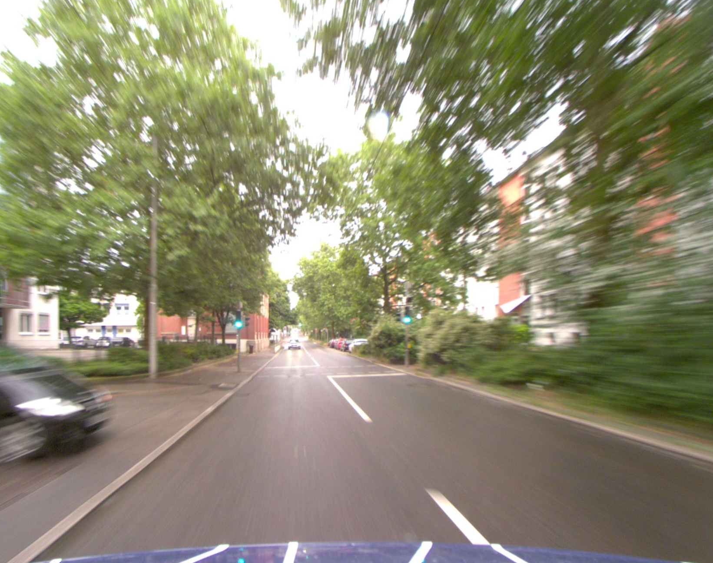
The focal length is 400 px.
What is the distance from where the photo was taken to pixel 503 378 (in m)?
10.1

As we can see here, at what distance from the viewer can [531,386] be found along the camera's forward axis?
9544 mm

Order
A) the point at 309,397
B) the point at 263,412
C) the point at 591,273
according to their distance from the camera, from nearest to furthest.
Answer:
the point at 591,273
the point at 263,412
the point at 309,397

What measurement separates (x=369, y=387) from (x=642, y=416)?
7.65m

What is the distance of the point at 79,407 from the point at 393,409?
20.9ft

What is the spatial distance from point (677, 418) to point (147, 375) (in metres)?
14.6

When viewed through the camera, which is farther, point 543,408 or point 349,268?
point 349,268

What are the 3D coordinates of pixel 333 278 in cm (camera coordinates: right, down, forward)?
(-428, -47, 6695)

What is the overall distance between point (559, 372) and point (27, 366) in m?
9.51

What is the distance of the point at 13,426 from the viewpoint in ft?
13.8

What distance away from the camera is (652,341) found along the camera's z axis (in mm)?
7092

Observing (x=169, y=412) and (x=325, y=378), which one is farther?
(x=325, y=378)

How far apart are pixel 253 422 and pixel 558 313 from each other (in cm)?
640

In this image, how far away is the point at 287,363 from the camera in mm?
25541

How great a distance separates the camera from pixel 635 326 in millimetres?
6160

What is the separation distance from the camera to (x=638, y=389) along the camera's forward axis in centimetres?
617

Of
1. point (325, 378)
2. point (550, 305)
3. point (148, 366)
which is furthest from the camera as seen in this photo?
point (325, 378)

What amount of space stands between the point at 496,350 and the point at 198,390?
9727mm

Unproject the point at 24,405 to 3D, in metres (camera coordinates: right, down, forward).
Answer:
(-4.06, 1.47, 4.10)

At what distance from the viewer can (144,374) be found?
13.6m

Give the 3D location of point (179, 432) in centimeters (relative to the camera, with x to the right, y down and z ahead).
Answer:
(-327, 275, 655)

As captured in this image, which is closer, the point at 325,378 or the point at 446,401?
the point at 446,401

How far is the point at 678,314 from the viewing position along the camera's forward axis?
7.15 metres
